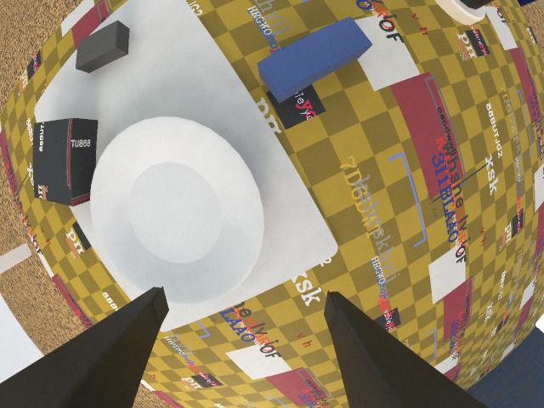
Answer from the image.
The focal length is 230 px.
Prompt: How far into the scene is the box near [64, 160], counting from the camera?
Response: 14.0 centimeters

Prompt: Work out how far the plate near [177, 210] is from the box near [64, 160].
Response: 12.2 centimeters

Prompt: When you look at this picture and think about how far things are from the camera, which would you say is nearer, the plate near [177, 210] or the block near [313, 58]?
Response: The block

Prompt: The block near [313, 58] from point [447, 339], distance?
Response: 42.6 centimeters

Prompt: Compare the depth of point [297, 380] and point [412, 290]; which is closer to the camera?
Response: Point [412, 290]

